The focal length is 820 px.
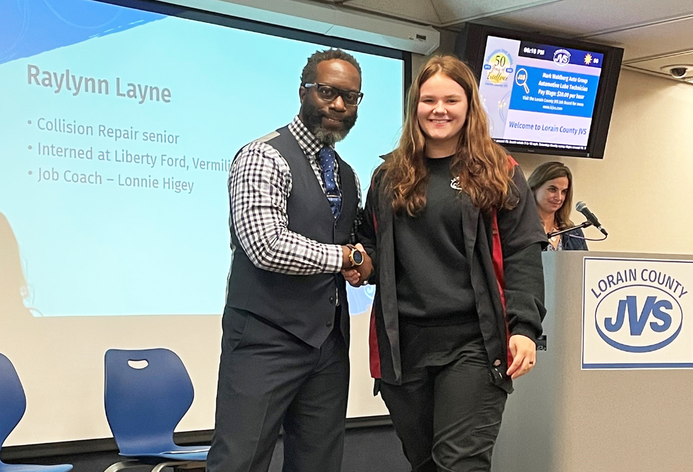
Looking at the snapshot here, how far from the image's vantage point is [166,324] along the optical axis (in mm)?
4340

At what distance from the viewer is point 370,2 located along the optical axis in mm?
5031

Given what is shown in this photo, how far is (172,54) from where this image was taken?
4.39m

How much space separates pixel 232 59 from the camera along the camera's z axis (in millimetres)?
4598

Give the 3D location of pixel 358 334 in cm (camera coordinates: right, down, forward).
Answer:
(7, 61, 503)

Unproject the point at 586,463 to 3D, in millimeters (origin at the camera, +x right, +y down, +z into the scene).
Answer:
(820, 777, 2795)

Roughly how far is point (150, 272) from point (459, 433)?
8.09 feet

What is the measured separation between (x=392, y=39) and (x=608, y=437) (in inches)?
119

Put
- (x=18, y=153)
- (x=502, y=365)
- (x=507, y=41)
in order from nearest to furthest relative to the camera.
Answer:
1. (x=502, y=365)
2. (x=18, y=153)
3. (x=507, y=41)

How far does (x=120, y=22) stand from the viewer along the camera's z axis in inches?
166

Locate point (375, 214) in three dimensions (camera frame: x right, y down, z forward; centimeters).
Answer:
(9, -6, 244)

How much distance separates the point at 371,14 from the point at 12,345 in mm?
2847

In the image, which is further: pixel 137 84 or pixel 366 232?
pixel 137 84

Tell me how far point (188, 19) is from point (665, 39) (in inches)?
129

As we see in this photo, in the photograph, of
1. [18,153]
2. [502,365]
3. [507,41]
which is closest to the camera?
[502,365]

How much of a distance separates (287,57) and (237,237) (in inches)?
107

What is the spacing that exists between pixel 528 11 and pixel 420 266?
10.8 feet

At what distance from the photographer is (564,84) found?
220 inches

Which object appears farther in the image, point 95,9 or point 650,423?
point 95,9

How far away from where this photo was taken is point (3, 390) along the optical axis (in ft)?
10.1

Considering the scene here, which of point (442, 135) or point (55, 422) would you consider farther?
point (55, 422)

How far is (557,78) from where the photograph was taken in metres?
5.56

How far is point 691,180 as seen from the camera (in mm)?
7023
